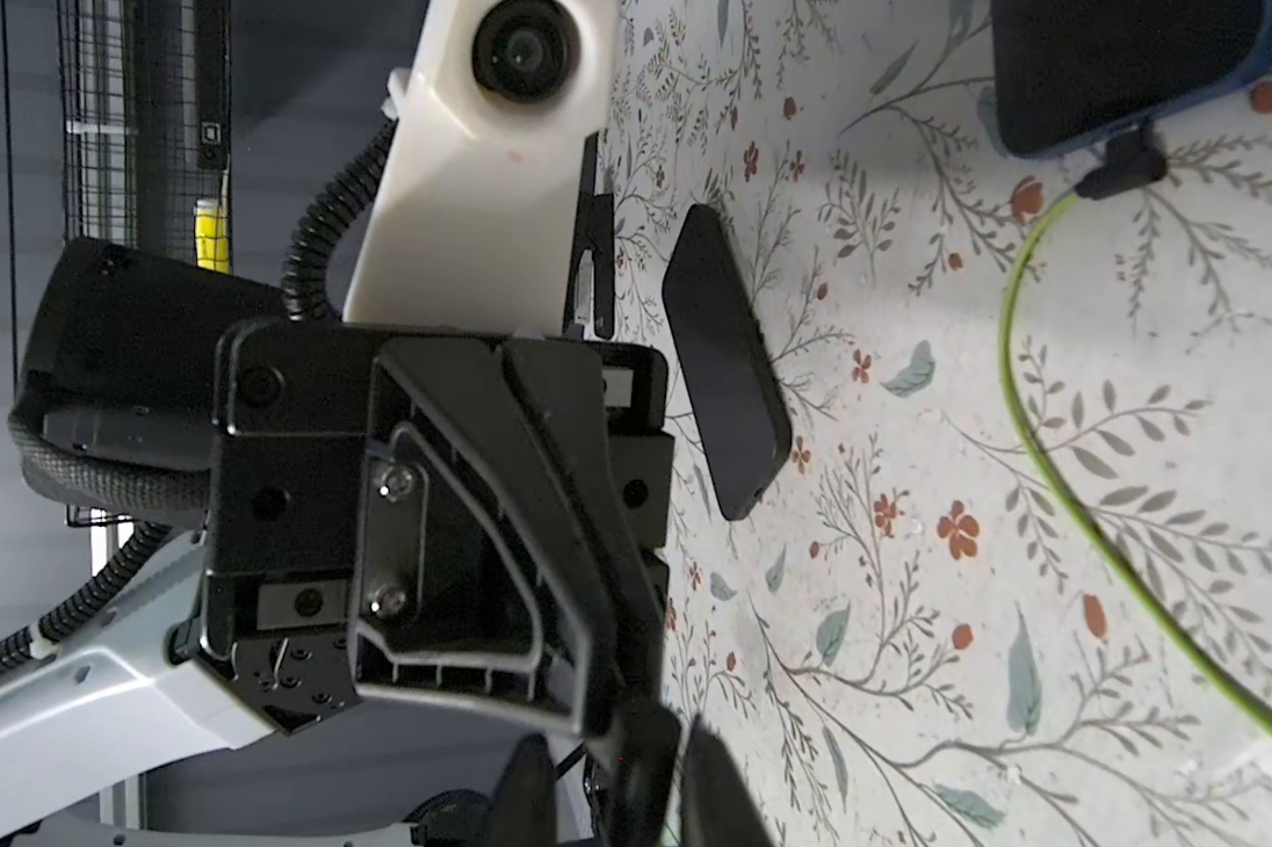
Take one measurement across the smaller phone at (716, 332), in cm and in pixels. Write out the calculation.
Real span ~ 14.6 cm
Edges: (684, 218), (761, 490)
Apparent span = sqrt((761 - 684)**2 + (490 - 218)**2) = 283 px
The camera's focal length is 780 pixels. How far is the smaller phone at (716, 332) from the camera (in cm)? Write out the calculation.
Distance = focal length * real span / apparent span = 780 * 14.6 / 283 = 40.2 cm
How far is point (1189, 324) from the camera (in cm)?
17.0
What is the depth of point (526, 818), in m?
0.08
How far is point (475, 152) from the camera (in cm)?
15.6
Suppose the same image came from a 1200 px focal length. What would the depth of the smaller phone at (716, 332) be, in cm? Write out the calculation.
Distance = focal length * real span / apparent span = 1200 * 14.6 / 283 = 61.9 cm
